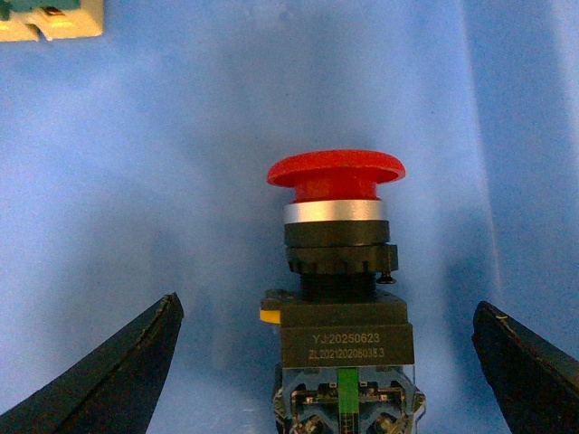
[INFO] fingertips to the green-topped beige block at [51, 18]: 5 inches
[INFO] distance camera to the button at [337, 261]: 3 inches
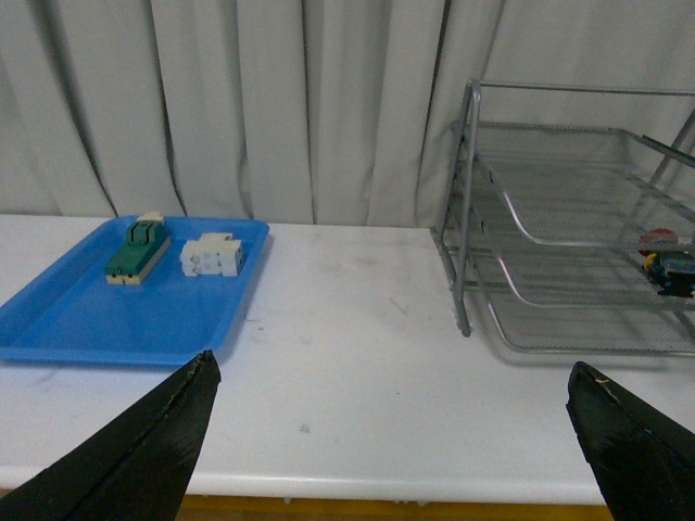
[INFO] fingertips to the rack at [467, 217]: 18 inches
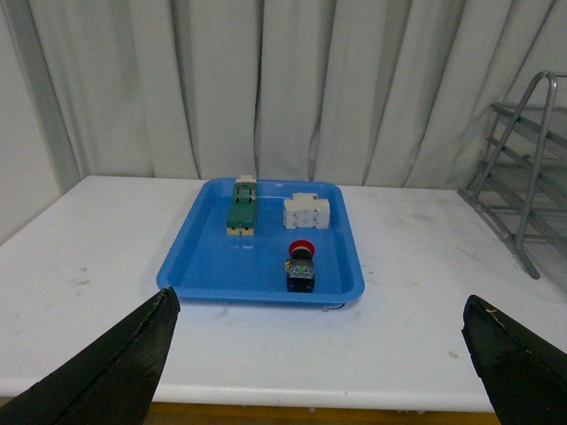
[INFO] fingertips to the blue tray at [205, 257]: 18 inches
